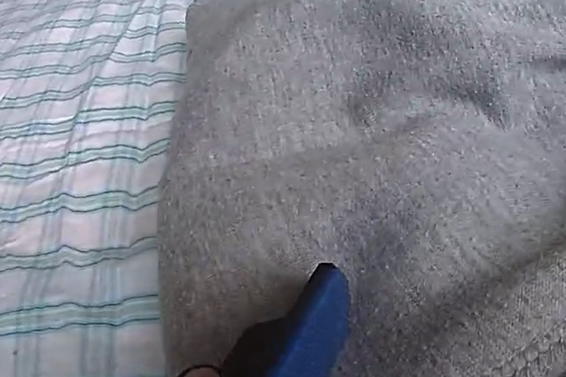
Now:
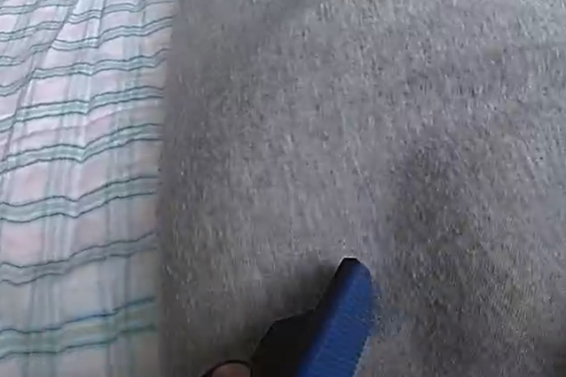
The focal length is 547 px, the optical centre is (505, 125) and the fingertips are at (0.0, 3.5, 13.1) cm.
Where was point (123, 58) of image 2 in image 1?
[179, 72]
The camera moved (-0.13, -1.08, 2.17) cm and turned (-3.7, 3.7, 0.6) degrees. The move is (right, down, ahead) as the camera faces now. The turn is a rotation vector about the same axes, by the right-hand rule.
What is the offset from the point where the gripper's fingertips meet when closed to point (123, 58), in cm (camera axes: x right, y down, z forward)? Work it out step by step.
In image 1: (179, 72)
Lens distortion: too large to triangulate
Depth by eye ≈ 24.8 cm
Right of the camera ≈ -21.2 cm
Down from the camera ≈ -3.7 cm
Offset = (right, down, depth) - fingertips = (-21.2, -3.7, 24.8) - (0.0, 3.5, 13.1) = (-21.2, -7.2, 11.7) cm
Between the fingers? no
